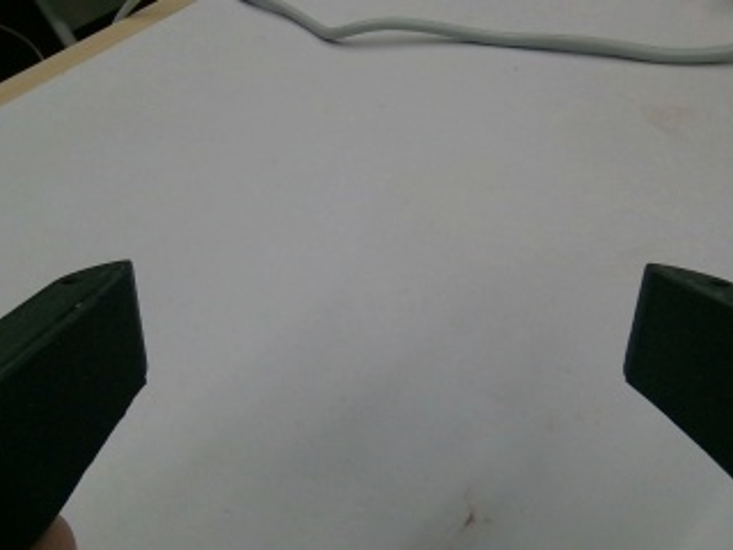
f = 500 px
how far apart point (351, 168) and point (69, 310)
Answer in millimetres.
187
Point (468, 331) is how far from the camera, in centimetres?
18.5
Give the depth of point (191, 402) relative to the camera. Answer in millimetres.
184
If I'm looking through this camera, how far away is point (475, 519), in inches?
5.8
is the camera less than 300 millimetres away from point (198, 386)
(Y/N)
Y
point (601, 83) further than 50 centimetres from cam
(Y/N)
N
